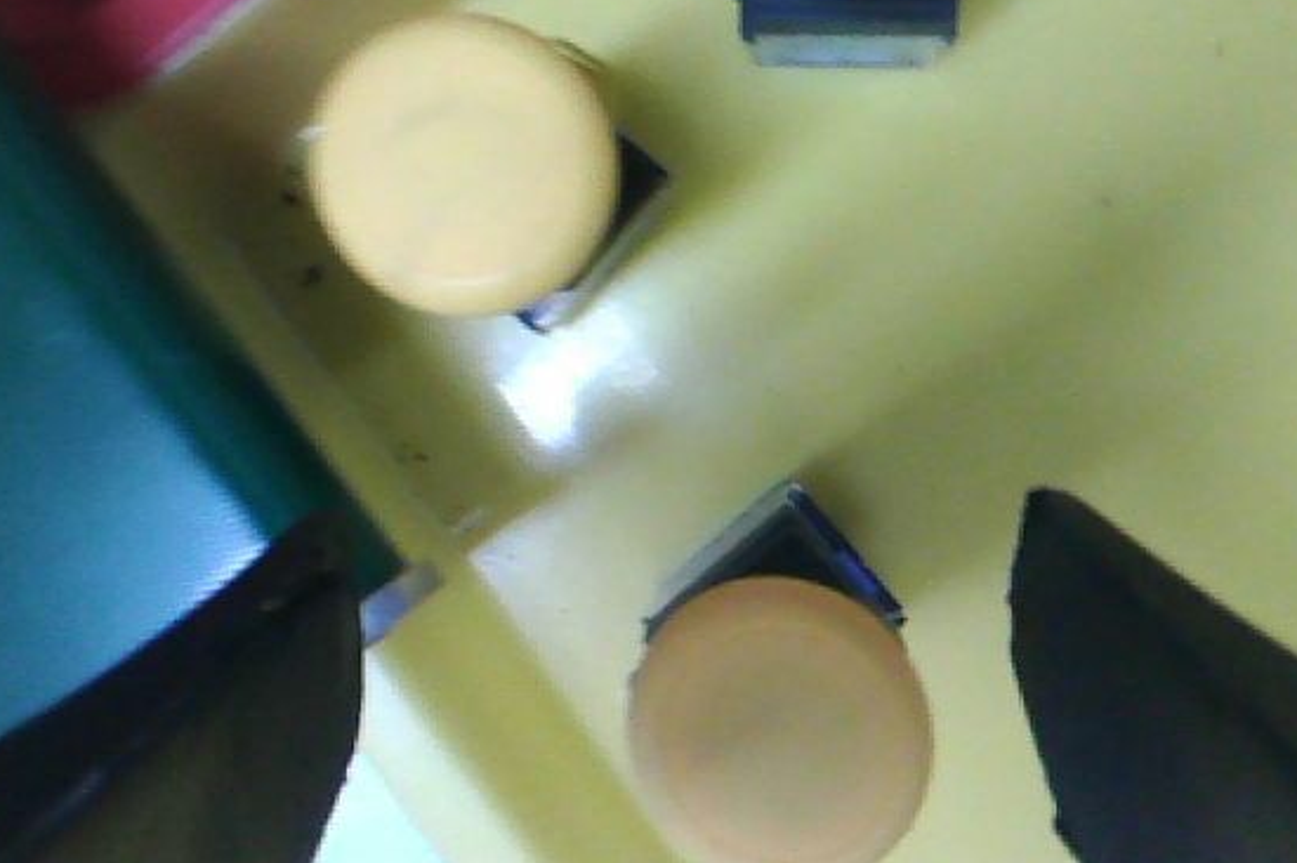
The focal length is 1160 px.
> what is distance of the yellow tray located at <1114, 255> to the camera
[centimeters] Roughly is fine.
21
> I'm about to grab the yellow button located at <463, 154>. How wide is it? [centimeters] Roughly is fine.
4
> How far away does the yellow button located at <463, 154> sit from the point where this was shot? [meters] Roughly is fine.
0.14
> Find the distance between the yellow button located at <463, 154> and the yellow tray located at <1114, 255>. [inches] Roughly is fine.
5
